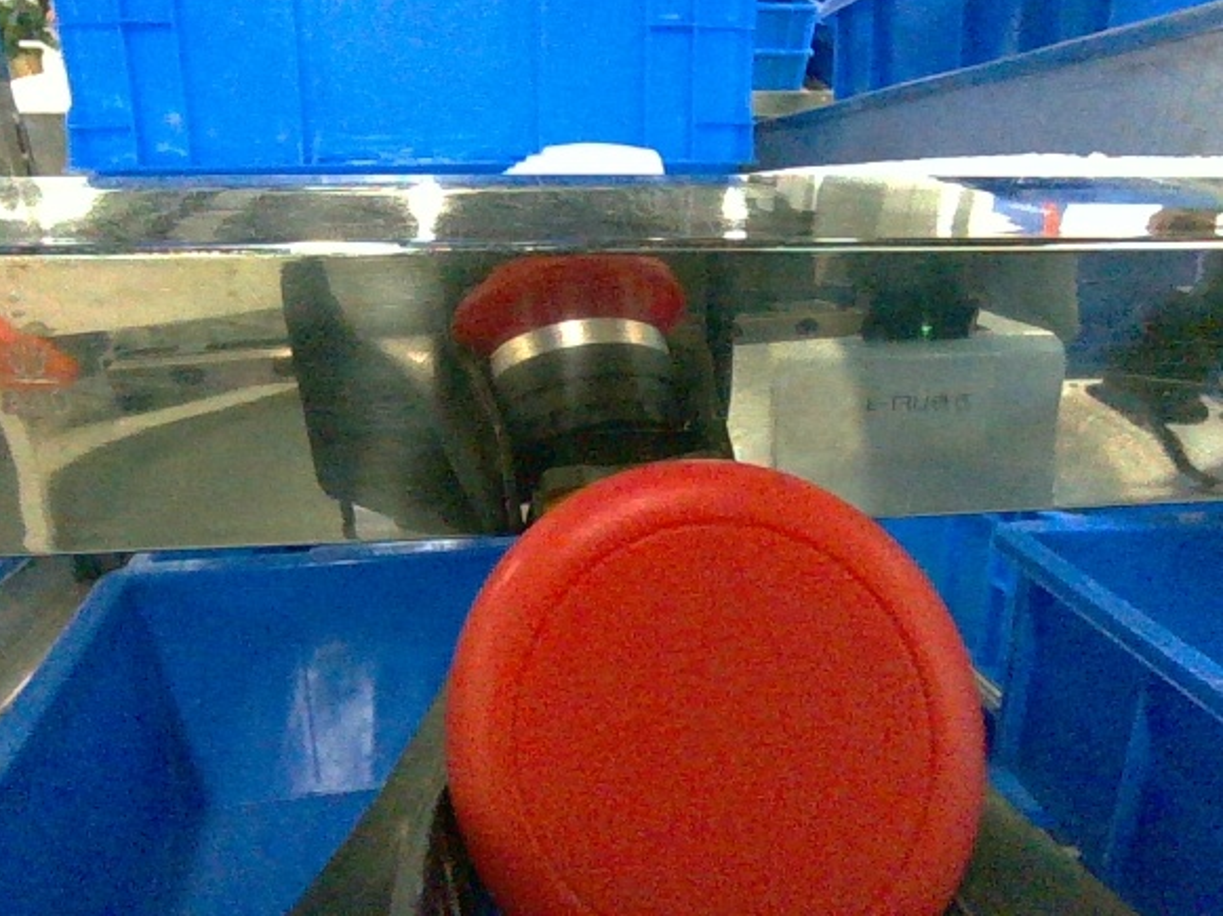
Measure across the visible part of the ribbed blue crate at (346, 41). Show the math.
True size ≈ 39.9 cm
Edges: (62, 41), (754, 41)
Size in the image = 754 - 62 = 692 px
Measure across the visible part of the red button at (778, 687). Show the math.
True size ≈ 4.0 cm
Edges: (449, 687), (977, 687)
Size in the image = 977 - 449 = 528 px
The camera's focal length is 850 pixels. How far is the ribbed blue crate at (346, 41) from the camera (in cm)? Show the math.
Distance from the camera = focal length × true size / size in the image = 850 × 39.9 / 692 = 49.0 cm
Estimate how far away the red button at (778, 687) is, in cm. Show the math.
Distance from the camera = focal length × true size / size in the image = 850 × 4.0 / 528 = 6.4 cm
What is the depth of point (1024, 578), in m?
0.551
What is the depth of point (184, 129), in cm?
48.4
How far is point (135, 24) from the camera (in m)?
0.466
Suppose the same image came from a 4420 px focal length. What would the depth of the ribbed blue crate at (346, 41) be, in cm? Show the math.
Distance from the camera = focal length × true size / size in the image = 4420 × 39.9 / 692 = 254.9 cm
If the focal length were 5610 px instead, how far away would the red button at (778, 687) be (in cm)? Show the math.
Distance from the camera = focal length × true size / size in the image = 5610 × 4.0 / 528 = 42.5 cm
